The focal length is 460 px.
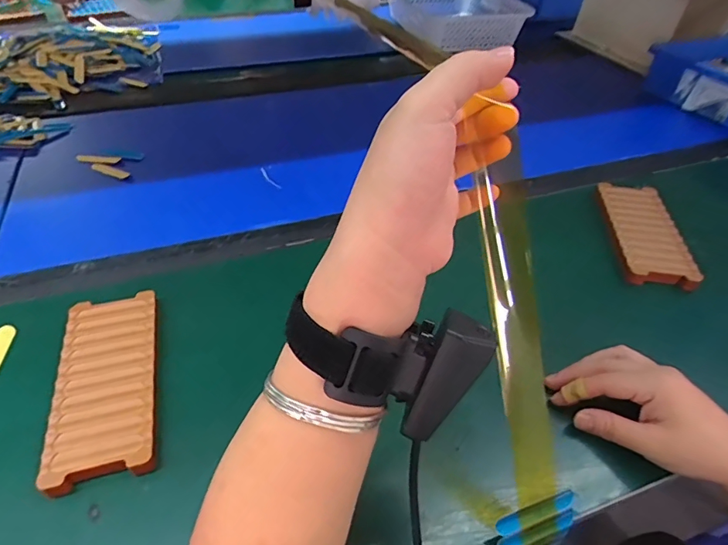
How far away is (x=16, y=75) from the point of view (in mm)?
762

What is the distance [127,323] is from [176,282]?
6.0 cm

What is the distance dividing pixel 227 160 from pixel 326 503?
499 millimetres

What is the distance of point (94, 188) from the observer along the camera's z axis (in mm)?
587

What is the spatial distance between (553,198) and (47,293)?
60.1cm

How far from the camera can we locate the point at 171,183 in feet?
1.952

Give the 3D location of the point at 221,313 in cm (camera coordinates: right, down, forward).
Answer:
(-13.4, 3.8, 43.7)

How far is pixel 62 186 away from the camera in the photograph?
1.919ft

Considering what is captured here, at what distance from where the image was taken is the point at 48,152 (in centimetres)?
64.1

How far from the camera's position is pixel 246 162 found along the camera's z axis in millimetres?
623

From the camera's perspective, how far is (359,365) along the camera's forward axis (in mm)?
214

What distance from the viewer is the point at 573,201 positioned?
61.7 cm

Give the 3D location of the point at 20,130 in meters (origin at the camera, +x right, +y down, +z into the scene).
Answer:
(-0.496, -0.205, 0.668)

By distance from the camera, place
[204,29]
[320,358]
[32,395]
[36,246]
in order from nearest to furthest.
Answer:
1. [320,358]
2. [32,395]
3. [36,246]
4. [204,29]

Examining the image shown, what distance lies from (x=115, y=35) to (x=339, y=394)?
1.024 m

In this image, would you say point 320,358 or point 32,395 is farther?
point 32,395

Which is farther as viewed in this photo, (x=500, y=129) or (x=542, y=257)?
(x=542, y=257)

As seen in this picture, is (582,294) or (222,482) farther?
(582,294)

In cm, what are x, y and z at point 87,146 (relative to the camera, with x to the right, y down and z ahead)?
(-39.1, -17.9, 65.6)

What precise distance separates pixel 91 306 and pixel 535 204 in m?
0.530

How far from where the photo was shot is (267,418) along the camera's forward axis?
23.0 cm

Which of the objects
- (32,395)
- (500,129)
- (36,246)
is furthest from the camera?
(36,246)

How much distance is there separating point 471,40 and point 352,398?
0.936m
